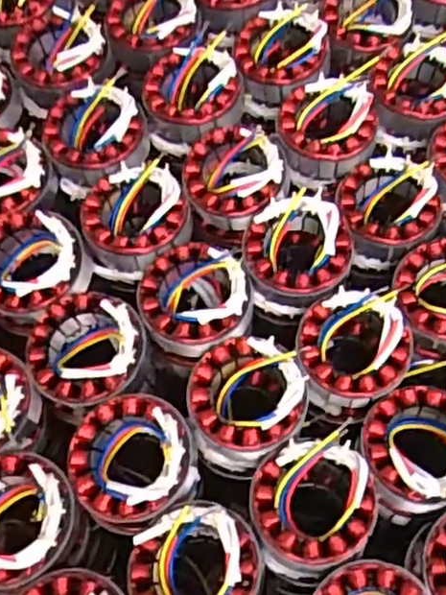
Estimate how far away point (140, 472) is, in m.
0.469
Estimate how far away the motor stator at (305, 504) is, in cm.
48.9
